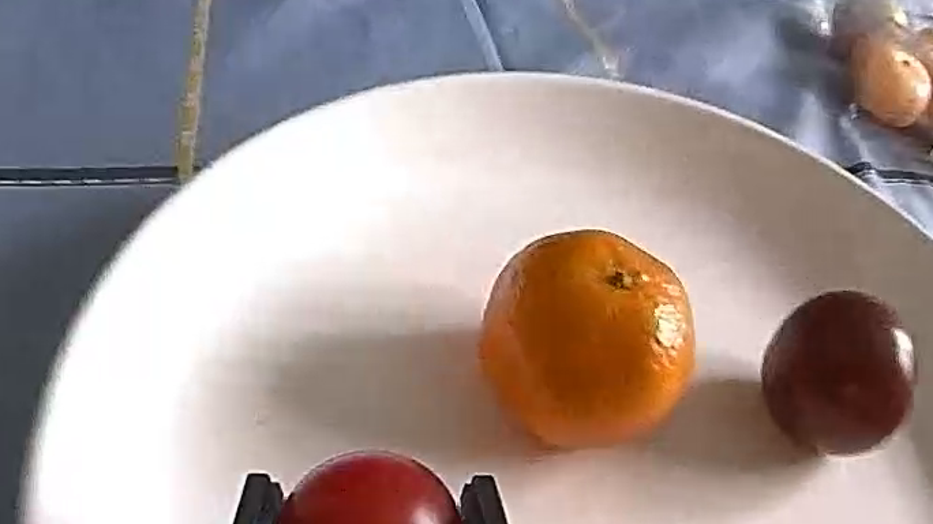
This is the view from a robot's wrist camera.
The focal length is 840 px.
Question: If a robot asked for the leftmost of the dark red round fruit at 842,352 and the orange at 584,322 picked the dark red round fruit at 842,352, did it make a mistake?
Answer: yes

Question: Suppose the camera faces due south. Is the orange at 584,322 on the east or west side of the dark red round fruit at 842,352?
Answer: east

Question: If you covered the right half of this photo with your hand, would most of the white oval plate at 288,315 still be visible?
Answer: yes

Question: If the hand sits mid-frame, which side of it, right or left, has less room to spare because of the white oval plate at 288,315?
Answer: left

